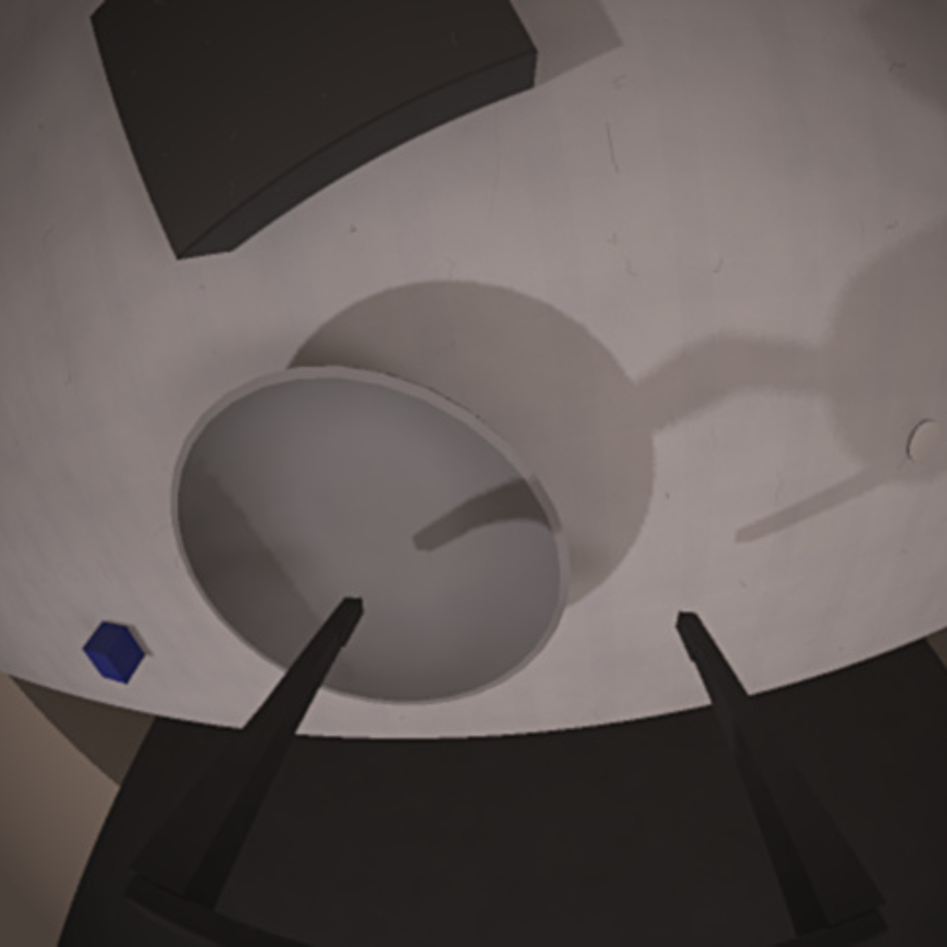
Operator: Need the left-right offset of the cube at <113, 652> wrt the fingertips.
Robot: 243 millimetres to the left
Operator: The box at <291, 95> or the bowl at <369, 527>: which one is nearer the fingertips?
Robot: the bowl
Operator: I need to point straight at the point at <652, 521>. How much left/right, how much up/down?
Robot: 49 millimetres to the right and 21 millimetres up
Operator: How much should the hand move in the plane normal to the approach direction to point right at the point at <379, 356>?
Robot: 45 millimetres to the left and 84 millimetres up
Operator: How far ahead along the tool axis is the cube at <113, 652> from the TCP?
Robot: 20 millimetres
Operator: To center the point at <42, 383> on the gripper's axis, what sideways and vertical motion is required?
Robot: 226 millimetres to the left and 89 millimetres up
Operator: Project the fingertip-to-point at <379, 356> vector onto the approach axis: how long is it?
Robot: 16 millimetres
Operator: Report the cube at <113, 652>'s offset above or below the gripper's aim line in the gripper's own frame.
Robot: 69 millimetres down
